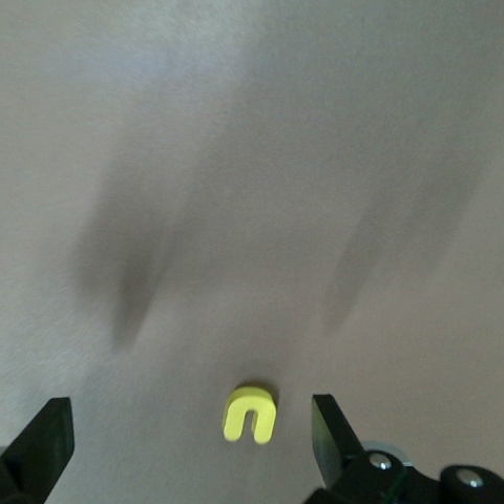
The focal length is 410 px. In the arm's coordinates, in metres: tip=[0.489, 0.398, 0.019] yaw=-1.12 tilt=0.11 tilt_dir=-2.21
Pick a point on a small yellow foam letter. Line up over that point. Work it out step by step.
Small yellow foam letter: pixel (246, 399)
Where the gripper would land: (193, 373)
Gap right in the picture ≈ 0.024 m
Gap up in the picture ≈ -0.010 m
Picture right, in the arm's axes = (cos(yaw), sin(yaw)) = (cos(-1.12), sin(-1.12)) = (0.436, -0.900)
Picture up, in the arm's axes = (-sin(yaw), cos(yaw)) = (0.900, 0.436)
Move = gap right × picture right + gap up × picture up = 0.024 × (0.436, -0.900) + (-0.010) × (0.900, 0.436) = (0.001, -0.026) m
Target = tip + move = (0.489, 0.398) + (0.001, -0.026) = (0.490, 0.372) m
Length of the move = √(0.001² + (-0.026)²) = 0.026 m
Already lined up (within 0.02 m)? 0.026 ≥ 0.02, so no
